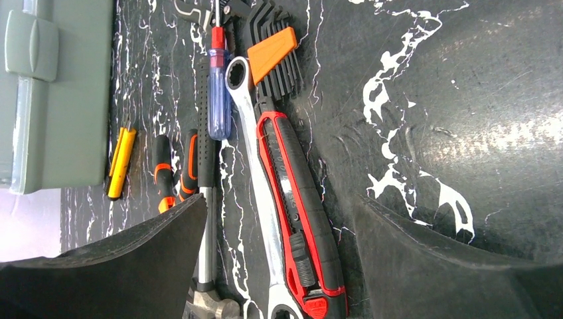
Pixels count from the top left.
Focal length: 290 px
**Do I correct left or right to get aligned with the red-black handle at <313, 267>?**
Right.

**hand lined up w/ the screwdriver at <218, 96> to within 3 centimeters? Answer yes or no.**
No.

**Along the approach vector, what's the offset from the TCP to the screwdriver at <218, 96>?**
129 millimeters.

